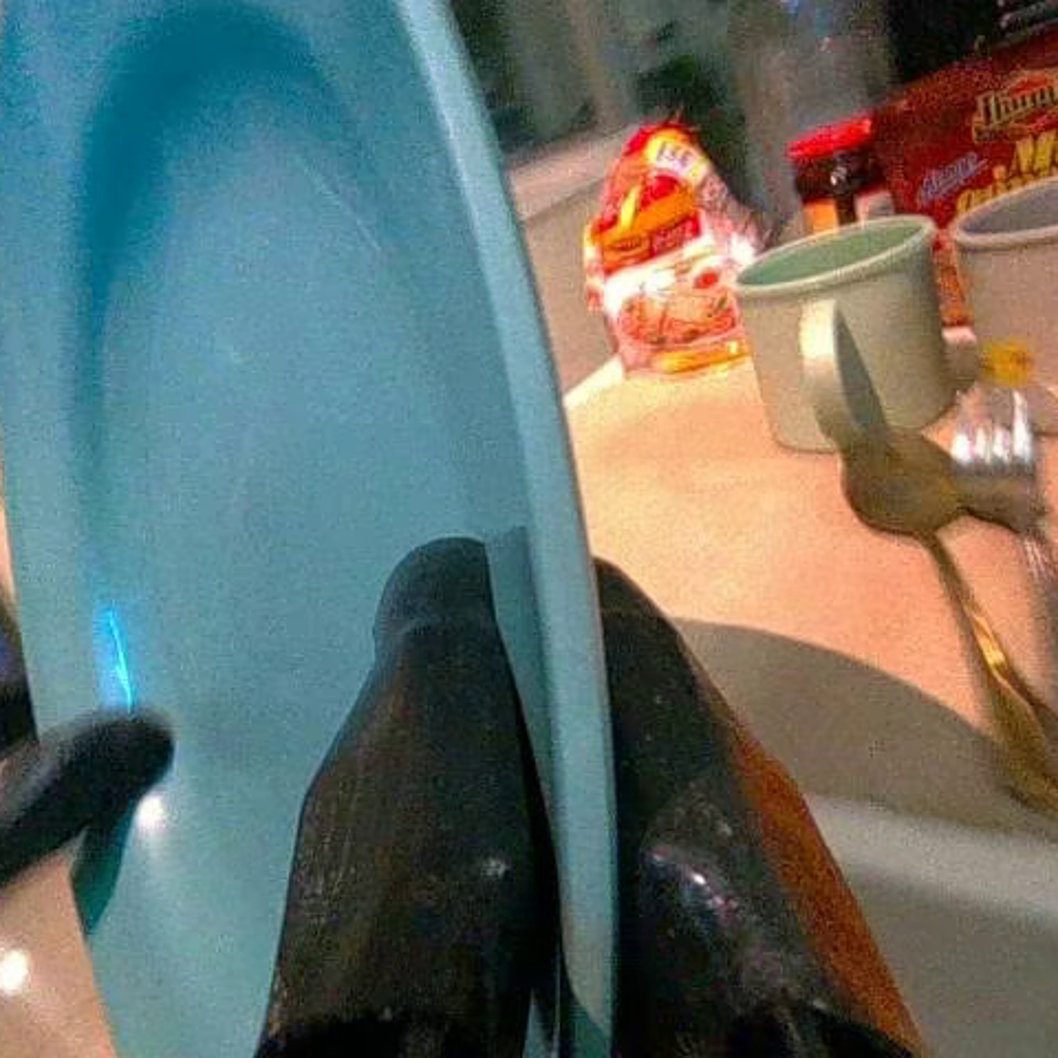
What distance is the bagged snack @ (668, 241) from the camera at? around 53.8 centimetres
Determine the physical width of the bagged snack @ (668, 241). around 10.6 centimetres
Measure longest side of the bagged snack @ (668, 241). around 15.6 centimetres
